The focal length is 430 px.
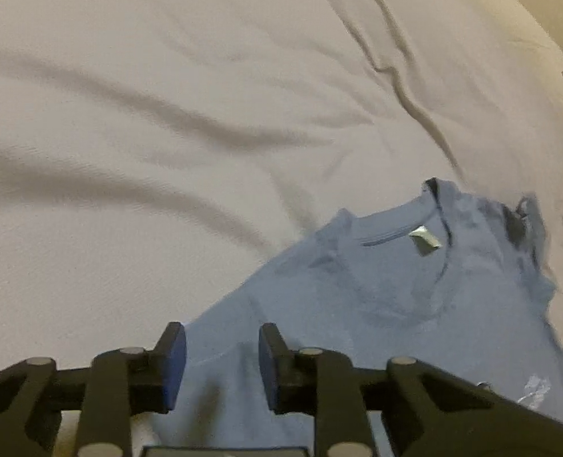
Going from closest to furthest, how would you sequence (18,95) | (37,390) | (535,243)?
(37,390), (18,95), (535,243)

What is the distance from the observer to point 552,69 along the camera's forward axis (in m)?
1.015

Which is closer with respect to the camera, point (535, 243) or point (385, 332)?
point (385, 332)

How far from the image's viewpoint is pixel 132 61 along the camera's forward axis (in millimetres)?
270

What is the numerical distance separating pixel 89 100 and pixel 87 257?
101mm

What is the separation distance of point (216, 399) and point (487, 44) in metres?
0.792

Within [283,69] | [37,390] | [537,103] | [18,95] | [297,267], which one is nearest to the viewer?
[37,390]

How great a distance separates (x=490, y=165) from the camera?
0.535m

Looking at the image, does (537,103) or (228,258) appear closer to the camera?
(228,258)

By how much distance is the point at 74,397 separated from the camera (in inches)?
3.30

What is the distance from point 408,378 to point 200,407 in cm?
12.9

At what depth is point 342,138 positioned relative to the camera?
385 millimetres

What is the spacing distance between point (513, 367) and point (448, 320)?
0.116m

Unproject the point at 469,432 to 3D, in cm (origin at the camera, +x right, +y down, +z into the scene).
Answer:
(3.4, 3.5, 6.5)

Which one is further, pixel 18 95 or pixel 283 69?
pixel 283 69

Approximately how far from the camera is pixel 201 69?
1.030ft

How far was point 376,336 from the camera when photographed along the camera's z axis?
28.1 cm

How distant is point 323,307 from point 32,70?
23.2cm

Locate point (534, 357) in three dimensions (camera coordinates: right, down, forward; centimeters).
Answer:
(29.1, 14.1, 40.9)

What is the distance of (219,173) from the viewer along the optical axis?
27.2 centimetres

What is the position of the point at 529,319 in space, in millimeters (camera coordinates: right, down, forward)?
(299, 104, 442)

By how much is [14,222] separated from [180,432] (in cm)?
12.6

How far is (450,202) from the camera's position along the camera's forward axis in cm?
43.7
